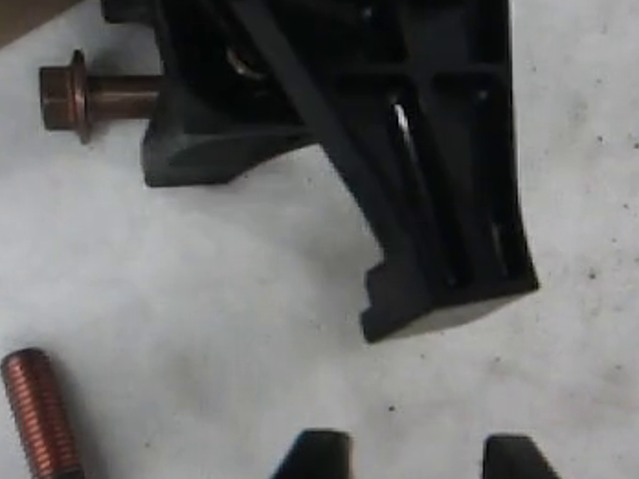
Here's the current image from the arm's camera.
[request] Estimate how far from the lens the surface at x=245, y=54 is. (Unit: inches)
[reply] 5.5 in
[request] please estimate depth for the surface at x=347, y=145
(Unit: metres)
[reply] 0.123 m
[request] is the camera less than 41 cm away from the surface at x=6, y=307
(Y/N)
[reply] Y
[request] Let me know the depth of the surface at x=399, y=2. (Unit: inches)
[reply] 5.3 in
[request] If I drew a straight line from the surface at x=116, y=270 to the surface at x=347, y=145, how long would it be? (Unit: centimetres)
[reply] 9.8 cm
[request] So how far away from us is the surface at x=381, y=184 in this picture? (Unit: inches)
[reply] 4.9 in
